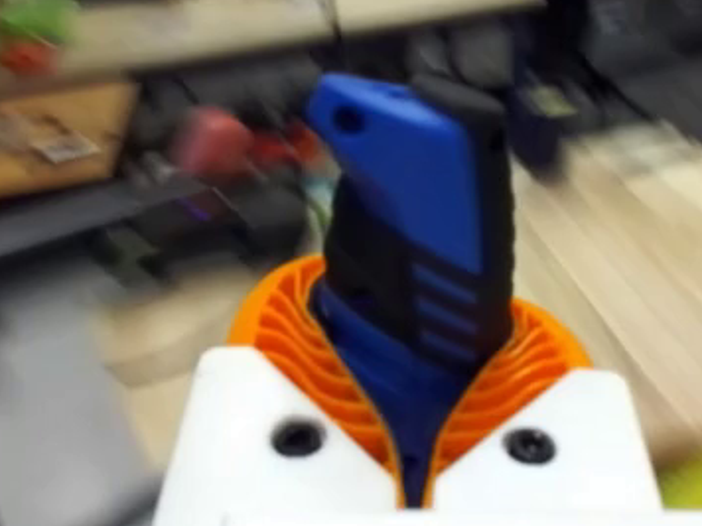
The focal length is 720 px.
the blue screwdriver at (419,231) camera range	14.0 centimeters.
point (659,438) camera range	46.2 centimeters.
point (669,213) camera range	63.8 centimeters.
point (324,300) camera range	15.6 centimeters.
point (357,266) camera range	14.9 centimeters.
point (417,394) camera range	15.0 centimeters.
